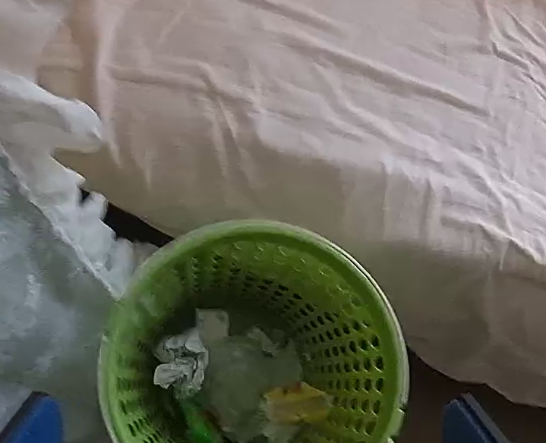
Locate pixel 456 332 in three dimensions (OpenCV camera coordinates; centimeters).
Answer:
(22.6, 13.0, 52.9)

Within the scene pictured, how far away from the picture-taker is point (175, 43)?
50.0 centimetres

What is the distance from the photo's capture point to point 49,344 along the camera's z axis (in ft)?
1.084

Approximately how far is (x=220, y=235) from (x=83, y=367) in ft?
0.579

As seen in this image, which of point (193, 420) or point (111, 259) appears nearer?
point (111, 259)

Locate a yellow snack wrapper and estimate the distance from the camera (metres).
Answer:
(295, 402), 0.471 metres

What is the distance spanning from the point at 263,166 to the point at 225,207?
0.057m

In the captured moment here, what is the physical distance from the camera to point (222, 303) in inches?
22.29

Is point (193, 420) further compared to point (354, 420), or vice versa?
point (193, 420)

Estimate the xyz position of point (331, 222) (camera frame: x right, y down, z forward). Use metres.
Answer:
(0.059, 0.001, 0.469)

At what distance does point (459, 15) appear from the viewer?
0.617m

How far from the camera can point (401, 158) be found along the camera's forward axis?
19.41 inches

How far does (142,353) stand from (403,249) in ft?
0.953

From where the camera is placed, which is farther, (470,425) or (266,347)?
(266,347)

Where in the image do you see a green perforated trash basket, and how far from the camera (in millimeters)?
(366, 313), 429 millimeters

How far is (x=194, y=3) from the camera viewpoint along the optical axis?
52.6 cm

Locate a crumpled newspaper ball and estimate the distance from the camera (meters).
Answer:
(181, 360), 0.498 meters

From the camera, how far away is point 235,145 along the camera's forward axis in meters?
0.471

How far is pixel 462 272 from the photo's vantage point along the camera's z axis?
474 mm

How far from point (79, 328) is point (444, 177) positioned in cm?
40.2
